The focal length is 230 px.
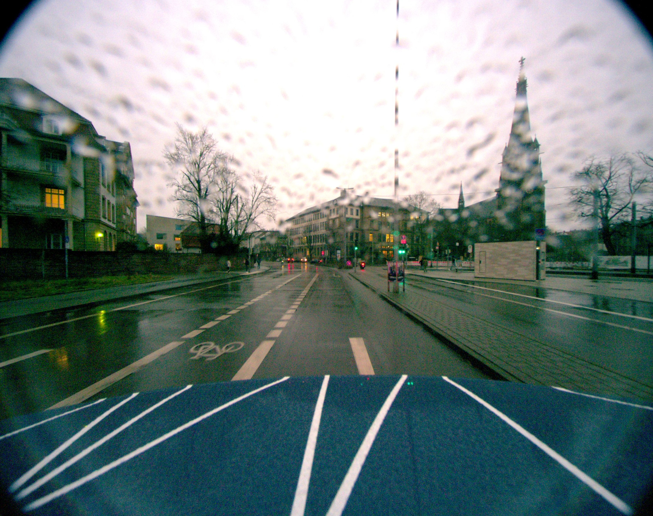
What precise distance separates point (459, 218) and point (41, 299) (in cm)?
7801

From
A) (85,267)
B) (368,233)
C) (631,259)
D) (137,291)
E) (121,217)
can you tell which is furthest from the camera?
(368,233)

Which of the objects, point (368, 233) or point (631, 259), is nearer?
point (631, 259)

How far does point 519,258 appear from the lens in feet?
53.0

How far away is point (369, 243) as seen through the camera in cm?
7846

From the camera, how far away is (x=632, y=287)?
1313cm

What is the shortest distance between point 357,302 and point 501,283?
14.4 metres

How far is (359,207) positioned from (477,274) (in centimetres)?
6357

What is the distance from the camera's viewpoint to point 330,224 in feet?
262

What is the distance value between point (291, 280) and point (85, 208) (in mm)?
29243

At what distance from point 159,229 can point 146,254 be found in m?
63.5

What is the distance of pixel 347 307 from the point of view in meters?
7.91

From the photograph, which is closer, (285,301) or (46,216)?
(285,301)

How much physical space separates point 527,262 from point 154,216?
90.6m

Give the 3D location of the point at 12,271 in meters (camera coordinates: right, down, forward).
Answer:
(-23.10, 0.84, 16.83)

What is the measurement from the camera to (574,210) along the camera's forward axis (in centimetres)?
4131

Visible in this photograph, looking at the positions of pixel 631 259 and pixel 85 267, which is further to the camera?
pixel 631 259

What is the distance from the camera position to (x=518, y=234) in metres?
78.3

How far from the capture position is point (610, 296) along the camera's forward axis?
10.0 m

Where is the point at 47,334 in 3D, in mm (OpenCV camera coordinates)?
(-6884, 1812, 5636)

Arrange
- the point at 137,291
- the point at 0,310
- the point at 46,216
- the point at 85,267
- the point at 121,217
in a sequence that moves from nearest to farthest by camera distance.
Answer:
the point at 0,310 → the point at 137,291 → the point at 85,267 → the point at 46,216 → the point at 121,217

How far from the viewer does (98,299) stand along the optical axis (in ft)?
32.4

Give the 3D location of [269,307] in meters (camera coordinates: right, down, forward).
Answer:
(-2.14, 1.70, 8.41)
